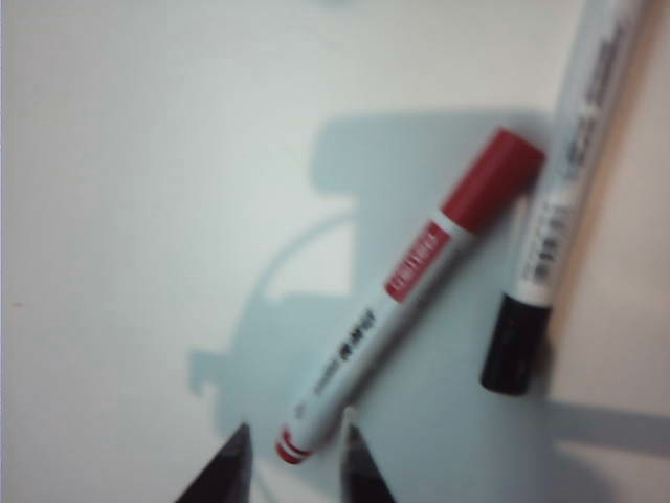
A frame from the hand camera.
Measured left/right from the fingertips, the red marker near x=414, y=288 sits 0.031 m right.
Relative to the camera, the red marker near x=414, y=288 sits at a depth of 0.155 m.
